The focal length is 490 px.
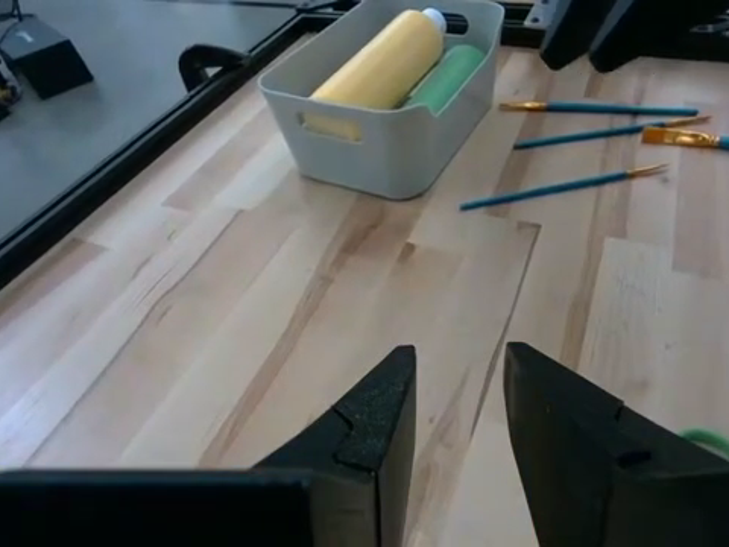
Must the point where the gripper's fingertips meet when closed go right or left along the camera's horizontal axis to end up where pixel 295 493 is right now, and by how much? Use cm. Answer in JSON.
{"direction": "left", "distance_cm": 2.6}

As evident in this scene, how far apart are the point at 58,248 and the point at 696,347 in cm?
46.0

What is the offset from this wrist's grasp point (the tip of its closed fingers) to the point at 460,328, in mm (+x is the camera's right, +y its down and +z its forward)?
(38, 14, 188)

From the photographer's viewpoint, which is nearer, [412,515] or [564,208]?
[412,515]

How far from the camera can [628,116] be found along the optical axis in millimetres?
415

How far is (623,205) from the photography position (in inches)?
13.46

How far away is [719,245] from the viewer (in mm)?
302

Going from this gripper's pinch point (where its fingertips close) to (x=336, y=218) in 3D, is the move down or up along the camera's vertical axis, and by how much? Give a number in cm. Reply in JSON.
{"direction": "up", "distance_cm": 6.3}

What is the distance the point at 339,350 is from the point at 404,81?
223 millimetres

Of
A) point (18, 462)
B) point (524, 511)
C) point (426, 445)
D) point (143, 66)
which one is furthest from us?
point (143, 66)

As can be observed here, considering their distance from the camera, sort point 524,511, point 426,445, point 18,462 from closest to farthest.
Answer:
point 524,511, point 426,445, point 18,462

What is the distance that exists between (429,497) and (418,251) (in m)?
0.17

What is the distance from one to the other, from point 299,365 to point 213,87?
37.0 cm

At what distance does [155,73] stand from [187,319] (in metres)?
2.95

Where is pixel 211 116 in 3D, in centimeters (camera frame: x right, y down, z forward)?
(-15.6, -16.3, 52.8)

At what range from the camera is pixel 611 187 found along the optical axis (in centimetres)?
35.7

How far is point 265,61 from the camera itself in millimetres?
585

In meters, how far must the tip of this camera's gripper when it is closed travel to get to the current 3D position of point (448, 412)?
0.16

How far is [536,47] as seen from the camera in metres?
0.53

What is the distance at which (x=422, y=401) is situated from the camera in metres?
0.27

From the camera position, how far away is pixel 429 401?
10.52 inches

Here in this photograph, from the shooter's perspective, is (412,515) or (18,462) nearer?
(412,515)

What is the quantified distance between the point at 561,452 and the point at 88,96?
324.4cm

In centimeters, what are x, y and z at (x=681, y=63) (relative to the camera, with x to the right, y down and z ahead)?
(31.6, -21.0, 45.9)

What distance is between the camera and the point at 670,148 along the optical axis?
377 mm

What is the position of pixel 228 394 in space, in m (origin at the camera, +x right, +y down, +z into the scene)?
(-0.078, 0.070, 0.294)

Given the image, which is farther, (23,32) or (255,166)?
(23,32)
